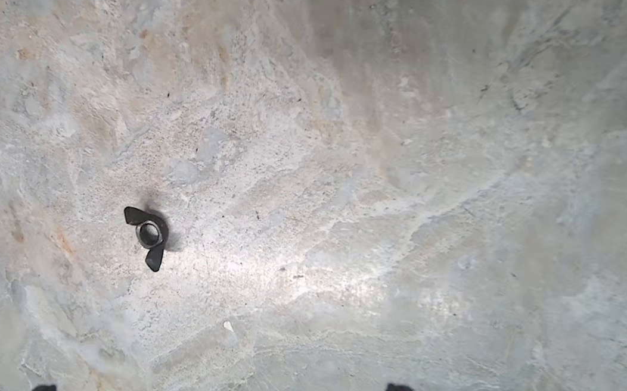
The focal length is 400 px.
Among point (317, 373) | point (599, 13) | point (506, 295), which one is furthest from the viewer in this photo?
point (317, 373)

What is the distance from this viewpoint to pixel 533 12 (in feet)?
0.631

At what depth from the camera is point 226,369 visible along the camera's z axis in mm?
254

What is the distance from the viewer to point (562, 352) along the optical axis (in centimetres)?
22.4

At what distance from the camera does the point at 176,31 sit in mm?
210

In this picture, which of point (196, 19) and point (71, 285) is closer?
point (196, 19)

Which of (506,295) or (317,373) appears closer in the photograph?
(506,295)

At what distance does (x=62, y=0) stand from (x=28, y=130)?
0.085 metres

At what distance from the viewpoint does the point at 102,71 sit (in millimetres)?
221

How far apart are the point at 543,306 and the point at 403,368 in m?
0.072

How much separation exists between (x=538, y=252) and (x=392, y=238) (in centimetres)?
6.2

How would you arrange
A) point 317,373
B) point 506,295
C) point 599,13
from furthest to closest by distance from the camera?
1. point 317,373
2. point 506,295
3. point 599,13

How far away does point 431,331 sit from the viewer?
230mm

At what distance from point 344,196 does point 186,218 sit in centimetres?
9.4

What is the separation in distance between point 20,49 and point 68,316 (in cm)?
18.0

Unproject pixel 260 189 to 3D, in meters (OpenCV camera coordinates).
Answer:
(-0.032, -0.003, 0.225)

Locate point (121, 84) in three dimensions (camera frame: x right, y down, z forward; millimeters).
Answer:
(-117, -63, 221)

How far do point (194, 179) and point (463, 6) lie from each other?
0.510 feet

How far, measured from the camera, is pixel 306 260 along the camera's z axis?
231mm

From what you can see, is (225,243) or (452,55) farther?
(225,243)

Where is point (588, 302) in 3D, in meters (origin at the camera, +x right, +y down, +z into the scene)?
(0.118, 0.044, 0.217)

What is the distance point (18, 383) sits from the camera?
28.8cm

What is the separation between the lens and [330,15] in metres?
0.200
